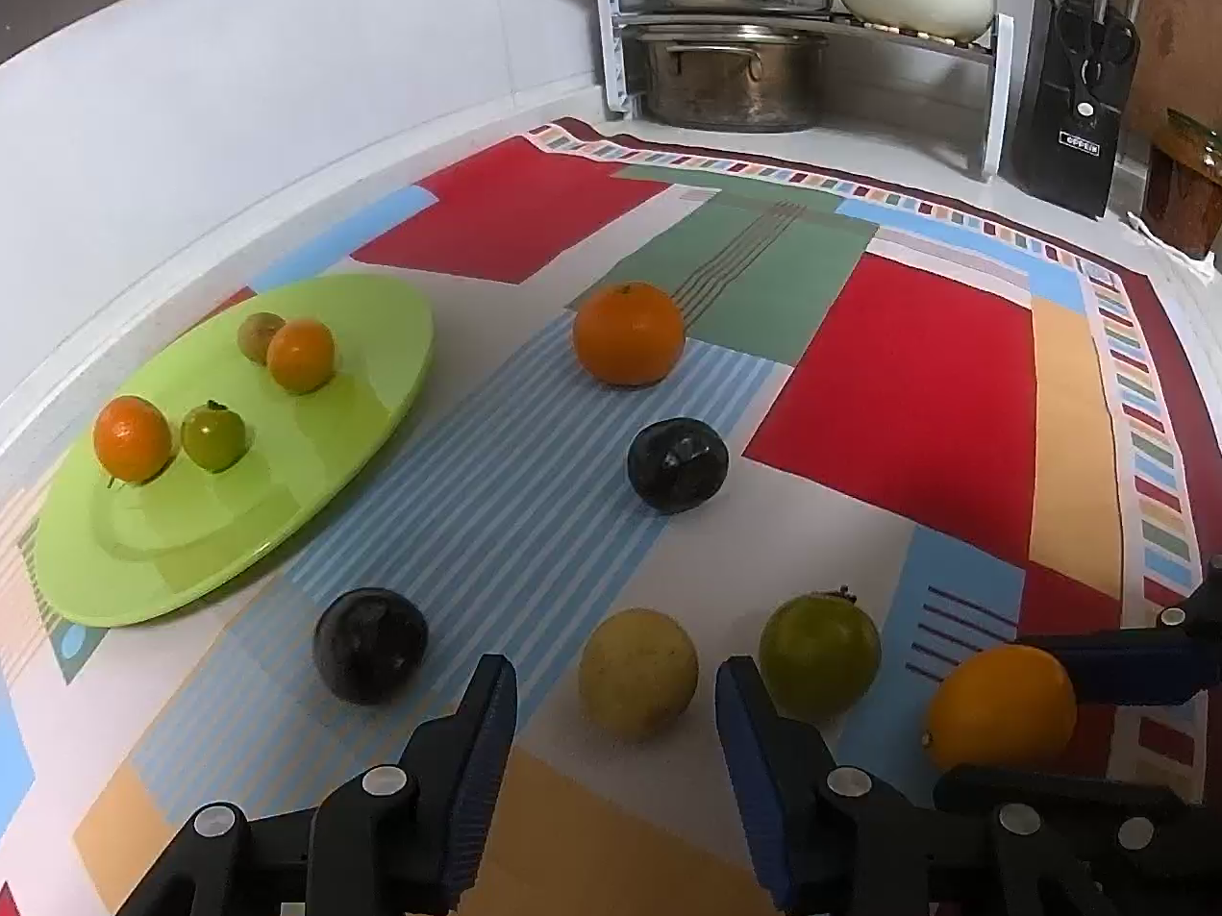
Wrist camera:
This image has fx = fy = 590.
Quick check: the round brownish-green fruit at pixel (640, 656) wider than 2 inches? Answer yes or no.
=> no
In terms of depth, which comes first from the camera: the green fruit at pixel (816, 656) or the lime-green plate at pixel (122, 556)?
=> the green fruit
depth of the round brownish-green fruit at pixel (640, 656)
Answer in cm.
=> 12.1 centimetres
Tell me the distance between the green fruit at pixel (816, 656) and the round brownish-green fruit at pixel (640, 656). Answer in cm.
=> 3.7 centimetres
